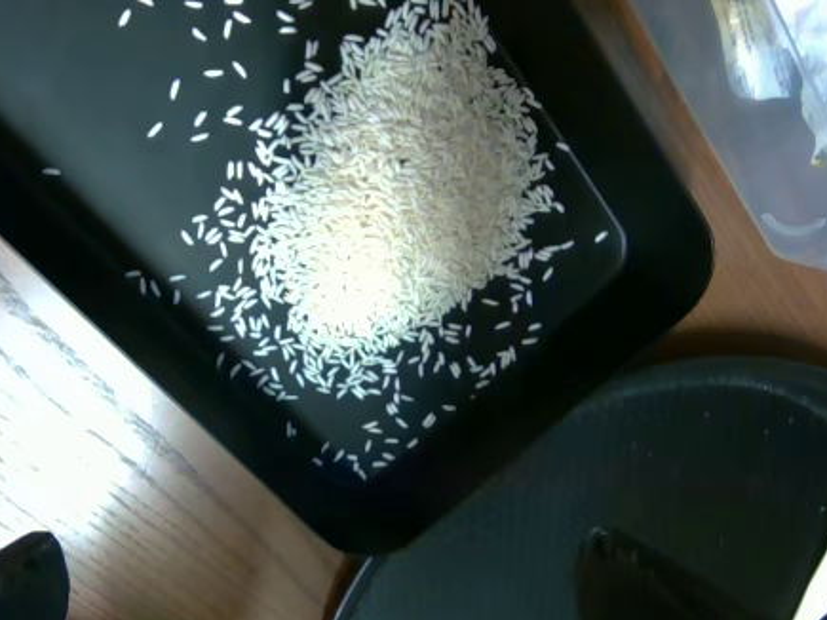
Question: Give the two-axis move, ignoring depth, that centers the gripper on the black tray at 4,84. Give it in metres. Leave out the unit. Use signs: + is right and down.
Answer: [-0.114, -0.059]

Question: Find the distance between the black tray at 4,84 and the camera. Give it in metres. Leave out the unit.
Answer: 0.217

